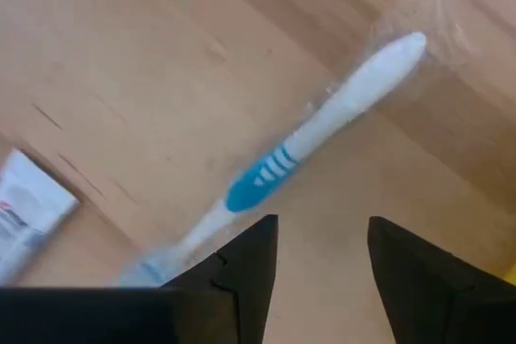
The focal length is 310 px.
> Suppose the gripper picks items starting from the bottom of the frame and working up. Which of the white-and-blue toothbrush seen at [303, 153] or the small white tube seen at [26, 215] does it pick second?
the white-and-blue toothbrush
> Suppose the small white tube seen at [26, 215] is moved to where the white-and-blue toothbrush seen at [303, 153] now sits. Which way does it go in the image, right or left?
right
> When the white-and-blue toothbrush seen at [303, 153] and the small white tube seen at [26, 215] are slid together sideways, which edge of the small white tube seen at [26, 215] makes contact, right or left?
right
